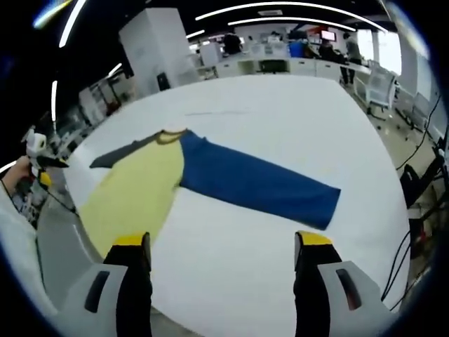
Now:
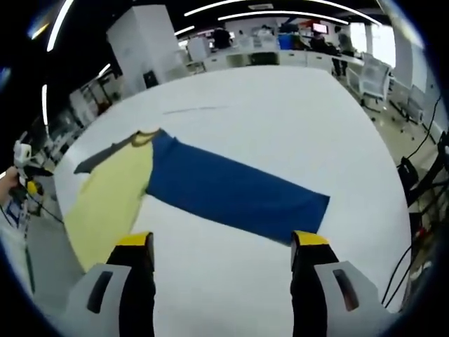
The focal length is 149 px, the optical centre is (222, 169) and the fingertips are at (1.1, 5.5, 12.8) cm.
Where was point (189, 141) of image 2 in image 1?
[216, 141]
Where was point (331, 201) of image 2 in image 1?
[342, 193]
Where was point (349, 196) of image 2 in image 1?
[355, 191]
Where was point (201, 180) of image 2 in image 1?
[234, 175]
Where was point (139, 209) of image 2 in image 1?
[173, 200]
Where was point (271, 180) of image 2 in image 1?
[292, 176]
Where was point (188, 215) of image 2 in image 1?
[224, 204]
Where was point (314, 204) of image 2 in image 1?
[327, 197]
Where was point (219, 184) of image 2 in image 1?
[250, 178]
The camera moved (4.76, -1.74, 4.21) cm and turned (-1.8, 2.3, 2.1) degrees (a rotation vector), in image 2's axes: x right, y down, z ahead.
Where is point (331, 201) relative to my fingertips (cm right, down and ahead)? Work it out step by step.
Match in image 1: (342, 193)
Lens distortion: significant, but it mostly cancels in the depth
Corrected for the turn = (342, 193) rotated by (1.8, -2.3, -2.1) degrees = (333, 183)
Shift in y = 183 - 201 = -18 px
Pixels from centre = 183 - 169 = 14 px
Depth = (focal length · move down - pixels from centre · move ahead) / shift = (149 · (-1.74) - 14 · 4.21) / (-18) = (-259.26 - 58.94) / (-18) = -318.2 / (-18) = 17.7 cm
Right of the camera ≈ 16.6 cm
Down from the camera ≈ 4.9 cm
Offset = (right, down, depth) - fingertips = (16.6, 4.9, 17.7) - (1.1, 5.5, 12.8) = (15.5, -0.6, 4.9) cm
If I closed now, would that point be between the fingertips? no
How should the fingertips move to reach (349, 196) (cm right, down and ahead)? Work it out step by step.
Match in image 1: (355, 191)
Lens distortion: too large to triangulate
Depth by eye ≈ 16.4 cm
Right of the camera ≈ 19.5 cm
Down from the camera ≈ 4.3 cm
Offset = (right, down, depth) - fingertips = (19.5, 4.3, 16.4) - (1.1, 5.5, 12.8) = (18.4, -1.2, 3.6) cm
If I closed now, would that point be between the fingertips? no
